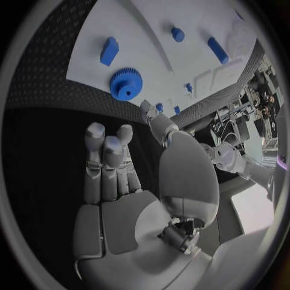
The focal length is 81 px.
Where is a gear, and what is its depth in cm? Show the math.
Position in the image: (126, 83)
Opposite edges: (126, 68), (126, 101)
Apparent size = 101 - 68 = 33 px
Physical size ≈ 4.9 cm
Depth = focal length * physical size / apparent size = 81 * 4.9 / 33 = 12.0 cm
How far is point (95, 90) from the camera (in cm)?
12.4
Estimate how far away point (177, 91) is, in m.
0.201
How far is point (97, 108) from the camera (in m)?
0.169
